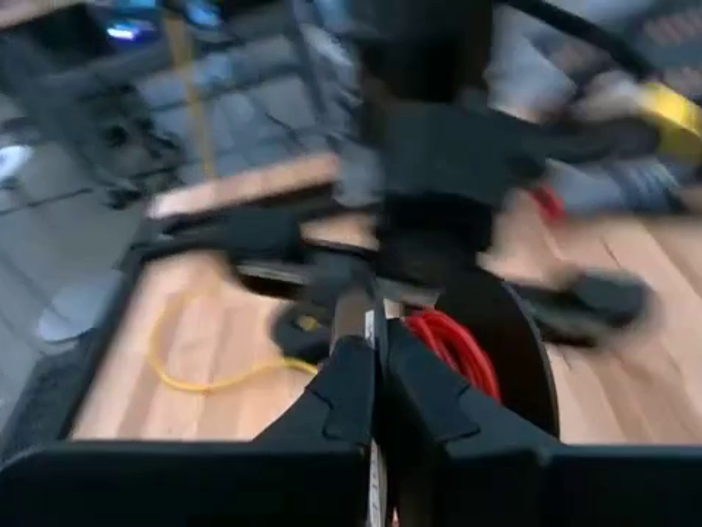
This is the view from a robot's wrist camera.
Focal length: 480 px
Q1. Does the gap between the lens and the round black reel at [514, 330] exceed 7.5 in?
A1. no

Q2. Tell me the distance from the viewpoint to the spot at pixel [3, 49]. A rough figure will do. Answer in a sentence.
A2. The image puts the spot at pixel [3, 49] at a depth of 76 in.

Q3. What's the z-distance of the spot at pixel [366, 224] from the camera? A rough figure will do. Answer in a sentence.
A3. The estimated depth of the spot at pixel [366, 224] from the camera is 23 in.

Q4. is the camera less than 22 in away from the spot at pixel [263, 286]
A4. yes

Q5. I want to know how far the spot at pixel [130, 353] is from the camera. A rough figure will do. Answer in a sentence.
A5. As far as I can tell, the spot at pixel [130, 353] is 20 in from the camera.

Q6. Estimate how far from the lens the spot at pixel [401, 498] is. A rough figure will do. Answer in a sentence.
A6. Seen from the camera, the spot at pixel [401, 498] lies at a depth of 3 in.

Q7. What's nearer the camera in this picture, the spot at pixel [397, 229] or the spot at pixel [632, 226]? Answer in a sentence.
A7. The spot at pixel [397, 229] and the spot at pixel [632, 226] differ in depth, and the closer of them is the spot at pixel [397, 229].

